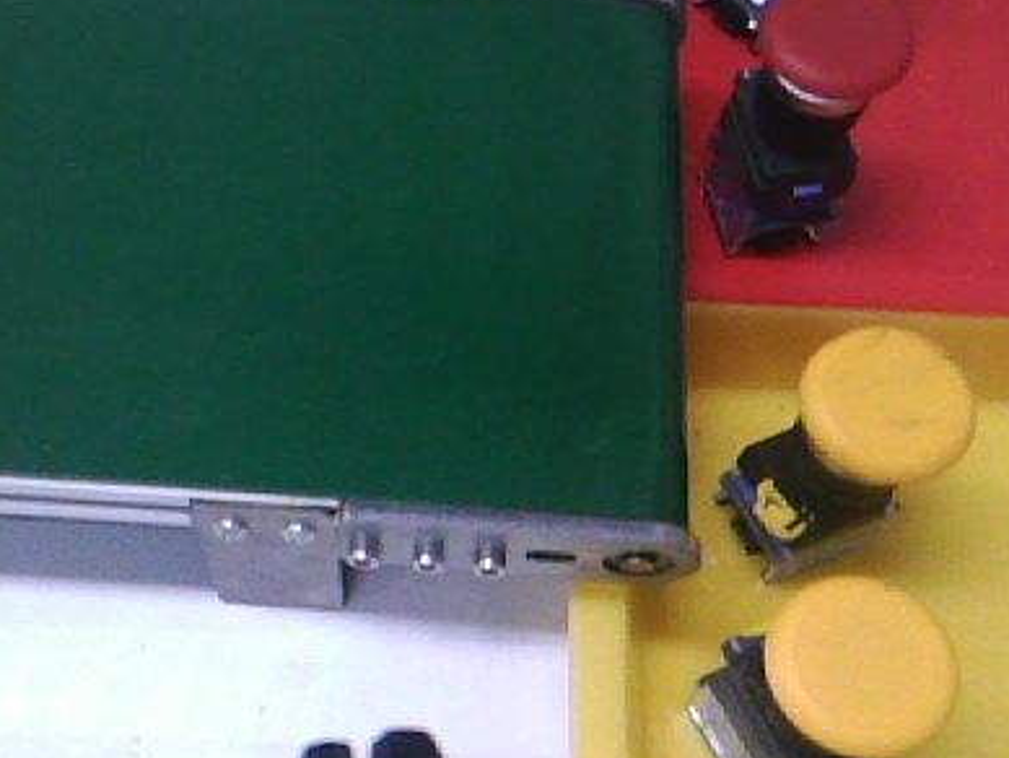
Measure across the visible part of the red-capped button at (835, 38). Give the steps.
Physical size: about 3.7 cm
Edge pixels: (770, 5), (905, 73)
Apparent size = sqrt((905 - 770)^2 + (73 - 5)^2) = 151 px
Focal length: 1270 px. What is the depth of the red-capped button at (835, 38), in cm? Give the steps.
Depth = focal length * physical size / apparent size = 1270 * 3.7 / 151 = 31.1 cm
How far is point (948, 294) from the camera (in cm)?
34.9
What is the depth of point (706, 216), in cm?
39.4
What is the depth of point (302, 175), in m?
0.316
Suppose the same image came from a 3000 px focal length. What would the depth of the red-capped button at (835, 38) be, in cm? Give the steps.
Depth = focal length * physical size / apparent size = 3000 * 3.7 / 151 = 73.5 cm
